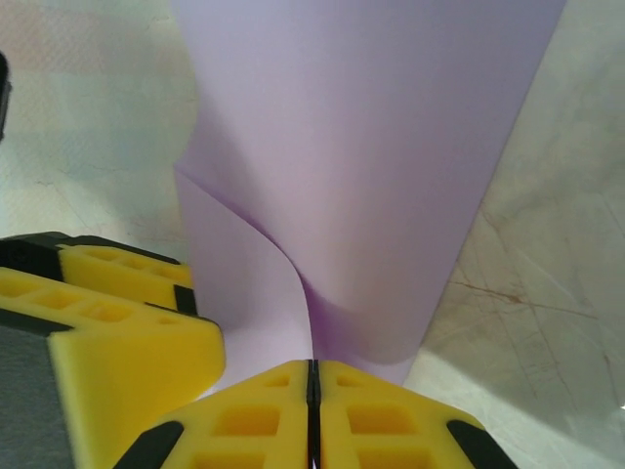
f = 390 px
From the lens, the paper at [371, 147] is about 9.5 cm away.
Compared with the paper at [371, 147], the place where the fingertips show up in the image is lower.
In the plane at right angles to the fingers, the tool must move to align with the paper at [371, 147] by 1.4 cm right and 5.0 cm up.
